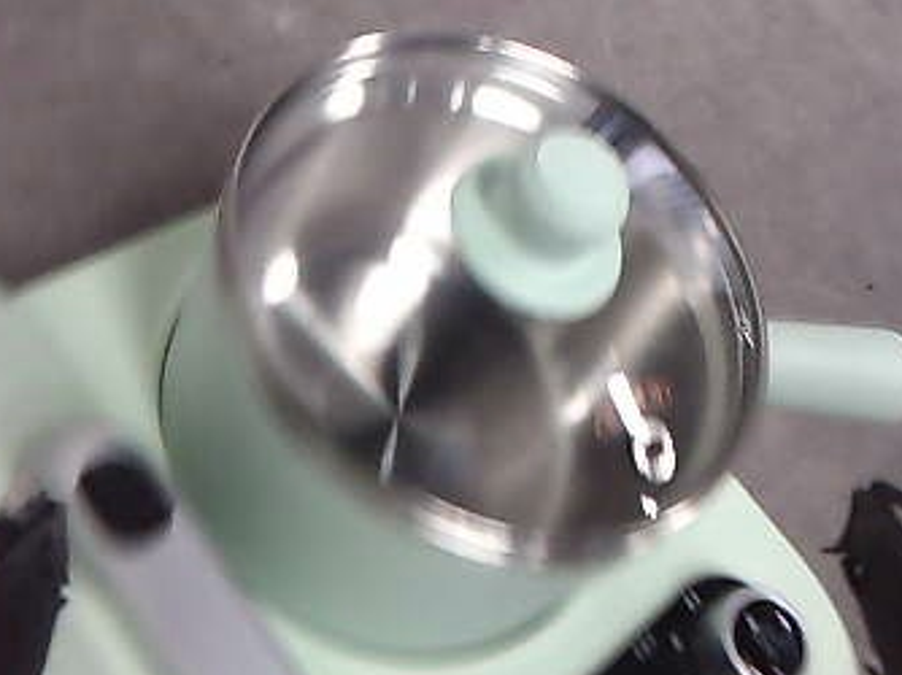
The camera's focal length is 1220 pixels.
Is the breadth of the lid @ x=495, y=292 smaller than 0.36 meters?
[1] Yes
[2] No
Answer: 1
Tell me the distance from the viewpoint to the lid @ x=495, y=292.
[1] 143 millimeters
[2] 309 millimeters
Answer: 2
